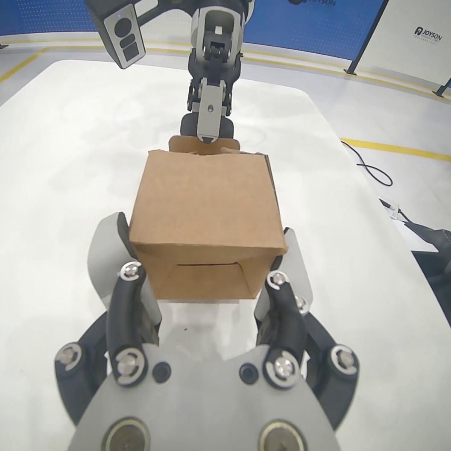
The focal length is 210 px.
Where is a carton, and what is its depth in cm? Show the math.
Location: (206, 205)
Opposite edges: (130, 224), (282, 231)
Size in the image = sqrt((282 - 130)^2 + (231 - 224)^2) = 152 px
Physical size ≈ 8.1 cm
Distance from the camera = focal length * physical size / size in the image = 210 * 8.1 / 152 = 11.2 cm
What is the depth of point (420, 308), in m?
0.192
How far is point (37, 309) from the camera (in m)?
0.155
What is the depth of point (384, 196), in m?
1.205
